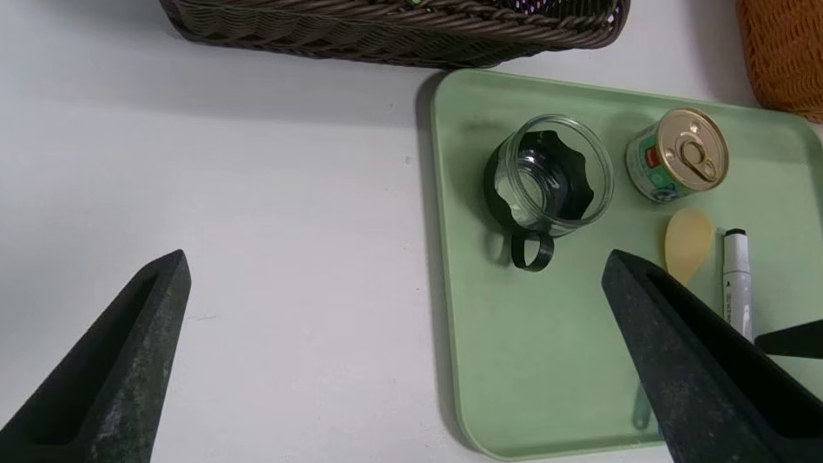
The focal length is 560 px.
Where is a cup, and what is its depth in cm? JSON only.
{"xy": [549, 168], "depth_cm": 39.0}
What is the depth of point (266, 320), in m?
0.33
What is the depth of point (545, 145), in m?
0.38
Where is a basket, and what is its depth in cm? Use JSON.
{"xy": [472, 20], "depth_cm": 29.5}
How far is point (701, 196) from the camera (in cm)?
44.5
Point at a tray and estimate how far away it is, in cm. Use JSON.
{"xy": [542, 365], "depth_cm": 37.6}
